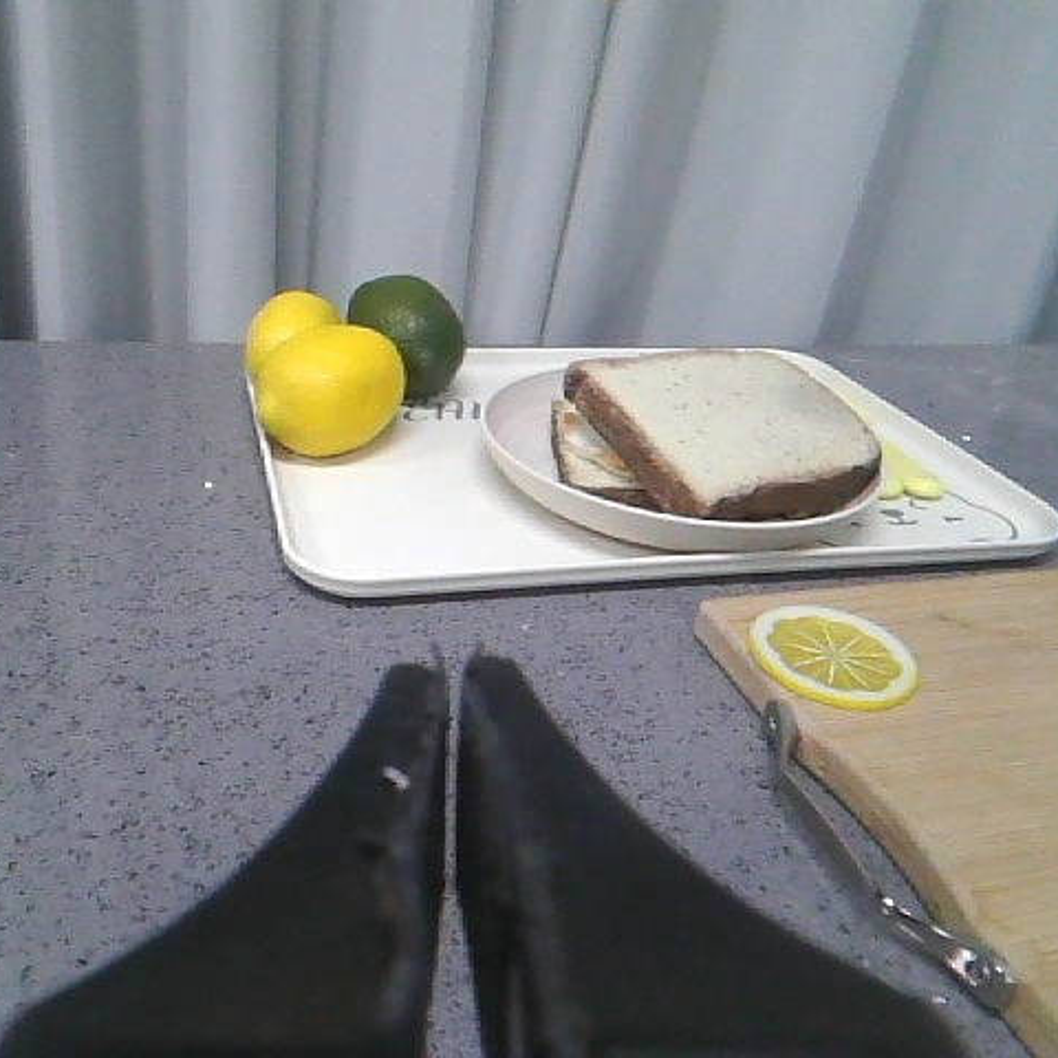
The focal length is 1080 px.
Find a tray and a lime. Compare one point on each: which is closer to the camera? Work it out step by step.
Tray: at (402, 519), depth ~ 49.2 cm
Lime: at (406, 331), depth ~ 58.3 cm
Comparison: 49.2 < 58.3
Closer: tray
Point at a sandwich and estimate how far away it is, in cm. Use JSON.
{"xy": [710, 435], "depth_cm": 49.3}
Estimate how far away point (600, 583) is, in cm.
46.0
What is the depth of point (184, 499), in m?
0.495
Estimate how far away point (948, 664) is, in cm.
39.6
